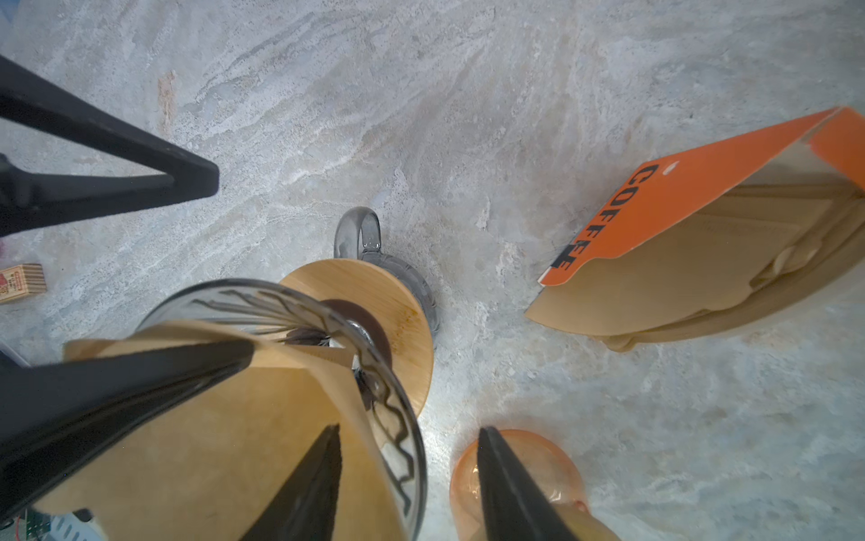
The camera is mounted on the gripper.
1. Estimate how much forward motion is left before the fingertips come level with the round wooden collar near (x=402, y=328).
Around 6.3 cm to go.
